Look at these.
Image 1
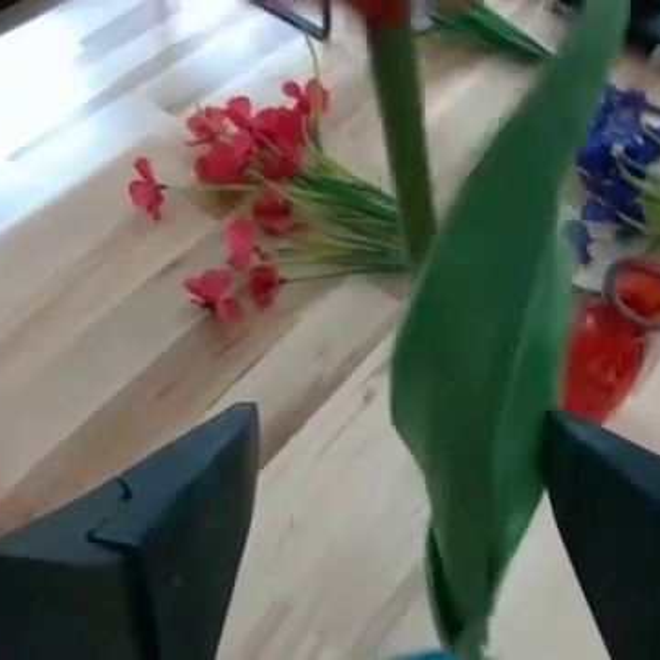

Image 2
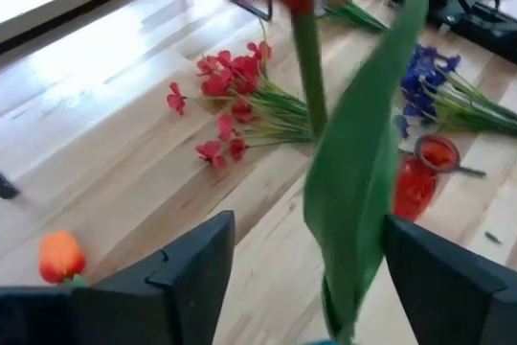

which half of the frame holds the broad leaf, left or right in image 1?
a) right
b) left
a

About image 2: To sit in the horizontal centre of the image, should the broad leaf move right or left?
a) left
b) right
a

